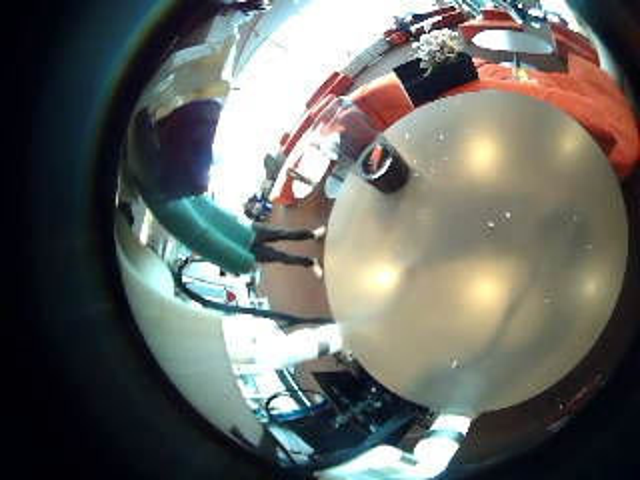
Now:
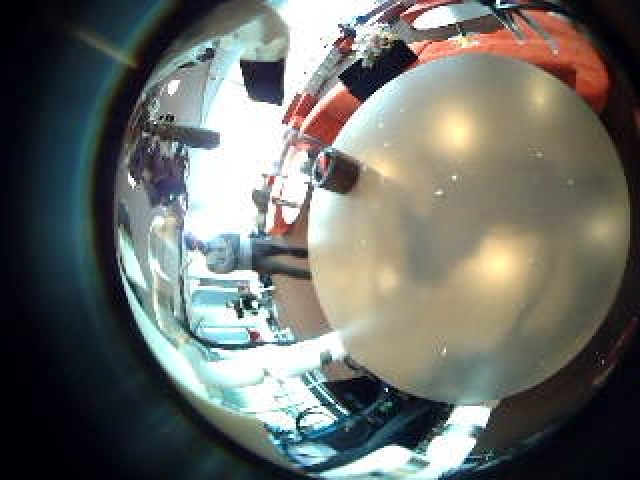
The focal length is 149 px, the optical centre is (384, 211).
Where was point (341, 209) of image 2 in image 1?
[378, 207]
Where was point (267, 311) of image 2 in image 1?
[249, 275]
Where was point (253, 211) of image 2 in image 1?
[261, 174]
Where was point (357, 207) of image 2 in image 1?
[396, 210]
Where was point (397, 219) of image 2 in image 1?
[441, 235]
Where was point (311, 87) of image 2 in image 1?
[350, 68]
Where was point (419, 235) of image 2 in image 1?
[460, 256]
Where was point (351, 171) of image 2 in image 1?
[402, 173]
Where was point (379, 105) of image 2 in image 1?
[440, 115]
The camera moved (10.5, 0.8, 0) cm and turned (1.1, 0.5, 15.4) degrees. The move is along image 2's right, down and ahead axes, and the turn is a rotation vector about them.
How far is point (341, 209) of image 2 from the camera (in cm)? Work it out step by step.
In image 1: (378, 207)
Lens distortion: small
Corrected for the turn = (378, 207) rotated by (-1.1, -0.5, -15.4) degrees = (376, 212)
Parallax in x = 376 - 341 = 35 px
Pixels from centre = 376 - 384 = -8 px
Depth = (focal length · move right - pixels from centre · move ahead) / parallax = (149 · 10.5 - (-8) · 0) / 35 = (1564.5 - 0) / 35 = 1564.5 / 35 = 44.7 cm
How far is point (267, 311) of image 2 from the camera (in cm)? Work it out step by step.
In image 1: (249, 275)
Lens distortion: too large to triangulate
Estimated depth ≈ 321.4 cm
